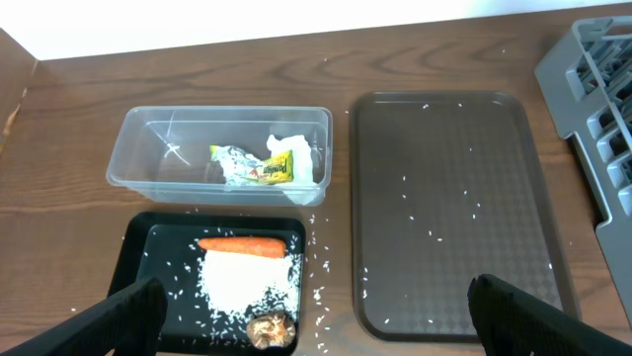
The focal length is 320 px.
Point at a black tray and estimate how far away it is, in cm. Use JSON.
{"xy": [446, 138], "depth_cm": 55.0}
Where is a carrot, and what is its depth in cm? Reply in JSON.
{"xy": [260, 246], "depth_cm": 46.6}
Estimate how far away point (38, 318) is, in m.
0.470
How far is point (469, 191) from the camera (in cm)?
51.0
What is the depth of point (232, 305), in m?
0.459
